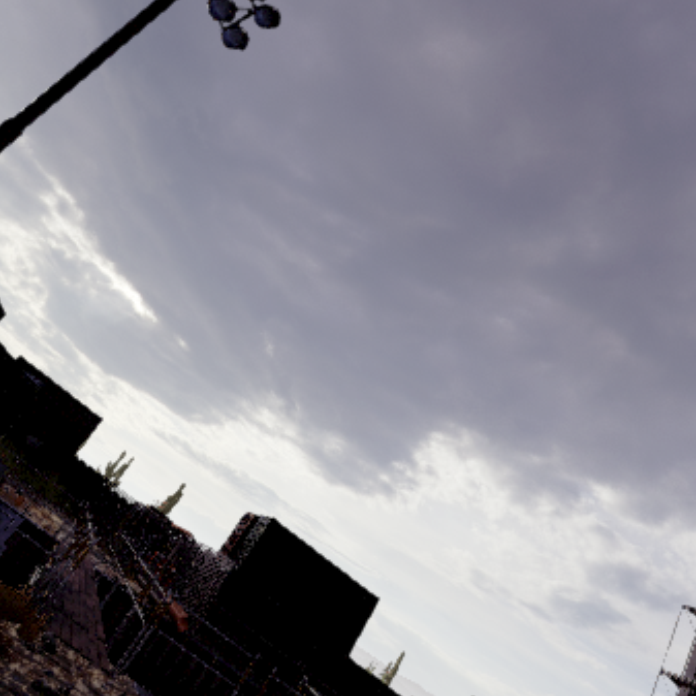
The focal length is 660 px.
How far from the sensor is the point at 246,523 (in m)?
33.0

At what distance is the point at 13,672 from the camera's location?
7364mm

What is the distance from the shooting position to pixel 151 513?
33.6 metres

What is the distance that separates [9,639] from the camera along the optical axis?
8388mm

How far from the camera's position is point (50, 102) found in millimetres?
11234

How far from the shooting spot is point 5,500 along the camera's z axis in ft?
73.5

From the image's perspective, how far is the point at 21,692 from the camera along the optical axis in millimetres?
6749

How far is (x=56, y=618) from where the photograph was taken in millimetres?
11353
